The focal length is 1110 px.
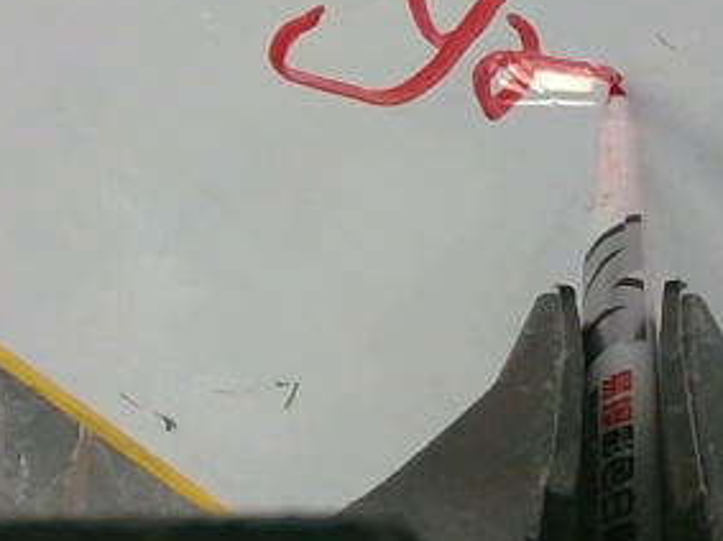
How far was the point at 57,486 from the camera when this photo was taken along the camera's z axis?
0.327 m

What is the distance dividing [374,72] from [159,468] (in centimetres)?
13.7

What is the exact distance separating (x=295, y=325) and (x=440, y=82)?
0.242ft

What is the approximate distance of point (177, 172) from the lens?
0.794 feet

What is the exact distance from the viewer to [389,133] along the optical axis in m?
0.212

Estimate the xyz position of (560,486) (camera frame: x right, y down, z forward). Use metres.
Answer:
(0.015, 0.016, 0.084)

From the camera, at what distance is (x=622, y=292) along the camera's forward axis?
0.425 feet

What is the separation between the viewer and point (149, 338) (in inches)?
10.84

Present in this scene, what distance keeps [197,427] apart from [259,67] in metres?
0.104

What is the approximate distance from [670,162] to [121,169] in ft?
0.390

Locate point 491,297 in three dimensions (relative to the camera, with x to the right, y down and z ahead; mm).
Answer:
(26, 5, 223)

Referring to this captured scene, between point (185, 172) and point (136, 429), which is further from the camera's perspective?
point (136, 429)

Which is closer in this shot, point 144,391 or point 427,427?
point 427,427

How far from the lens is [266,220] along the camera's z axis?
238 millimetres

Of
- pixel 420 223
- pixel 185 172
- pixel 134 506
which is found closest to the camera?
pixel 420 223

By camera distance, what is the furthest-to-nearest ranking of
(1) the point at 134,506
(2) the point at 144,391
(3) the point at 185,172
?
(1) the point at 134,506
(2) the point at 144,391
(3) the point at 185,172

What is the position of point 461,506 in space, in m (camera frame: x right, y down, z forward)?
(0.007, 0.016, 0.078)

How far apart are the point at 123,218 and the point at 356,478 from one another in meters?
0.079

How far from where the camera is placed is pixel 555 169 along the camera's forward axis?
0.652 ft

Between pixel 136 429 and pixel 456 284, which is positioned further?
pixel 136 429

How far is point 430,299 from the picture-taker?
0.756 feet

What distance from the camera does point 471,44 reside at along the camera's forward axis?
19.3cm

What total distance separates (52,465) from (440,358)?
0.440ft
